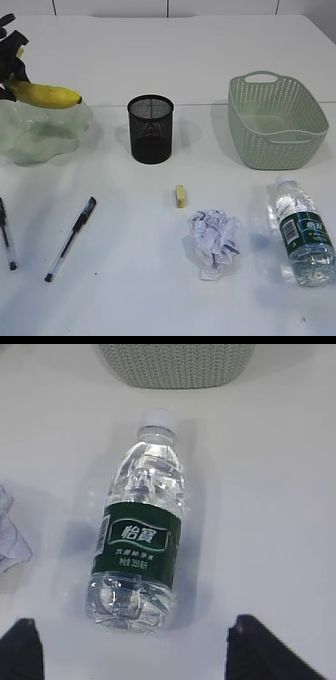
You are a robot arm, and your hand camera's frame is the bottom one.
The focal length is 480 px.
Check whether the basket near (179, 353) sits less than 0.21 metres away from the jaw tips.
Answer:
no
